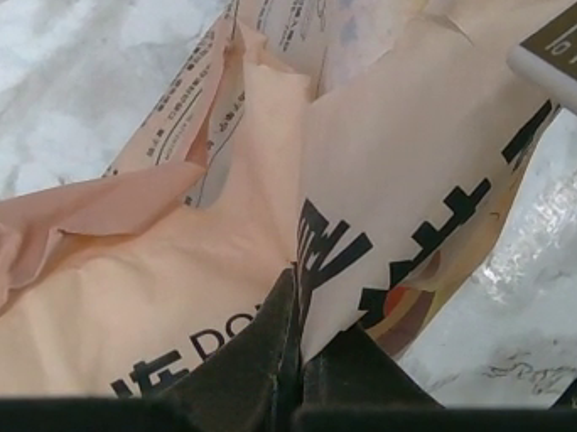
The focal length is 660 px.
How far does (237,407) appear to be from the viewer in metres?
0.077

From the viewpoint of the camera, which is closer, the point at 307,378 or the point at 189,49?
the point at 307,378

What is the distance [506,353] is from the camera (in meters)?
0.281

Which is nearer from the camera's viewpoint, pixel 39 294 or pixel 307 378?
pixel 307 378

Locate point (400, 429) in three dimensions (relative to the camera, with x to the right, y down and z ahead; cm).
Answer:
(0.6, 1.1, 3.3)

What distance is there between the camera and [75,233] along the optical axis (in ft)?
0.490

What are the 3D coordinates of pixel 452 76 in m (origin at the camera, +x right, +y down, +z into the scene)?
(0.025, -0.021, 0.097)

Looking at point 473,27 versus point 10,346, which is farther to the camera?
point 10,346

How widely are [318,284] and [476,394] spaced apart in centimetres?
20.3

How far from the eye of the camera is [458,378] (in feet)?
0.918

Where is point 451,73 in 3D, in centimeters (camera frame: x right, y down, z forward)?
(2.5, -2.2, 9.8)

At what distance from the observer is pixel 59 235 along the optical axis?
145 mm

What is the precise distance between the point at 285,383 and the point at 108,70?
0.230 m

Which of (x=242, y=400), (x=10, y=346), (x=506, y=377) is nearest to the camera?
(x=242, y=400)

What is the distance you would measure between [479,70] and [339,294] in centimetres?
4.0

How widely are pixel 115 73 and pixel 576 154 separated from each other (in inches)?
8.10

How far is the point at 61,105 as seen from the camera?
28.6cm

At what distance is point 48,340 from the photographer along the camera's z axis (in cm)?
13.6

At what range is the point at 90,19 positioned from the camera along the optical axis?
11.39 inches

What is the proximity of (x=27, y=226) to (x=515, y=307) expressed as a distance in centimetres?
21.2

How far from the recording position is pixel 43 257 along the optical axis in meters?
0.142

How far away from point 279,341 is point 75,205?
69 mm

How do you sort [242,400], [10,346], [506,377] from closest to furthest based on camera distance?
[242,400]
[10,346]
[506,377]
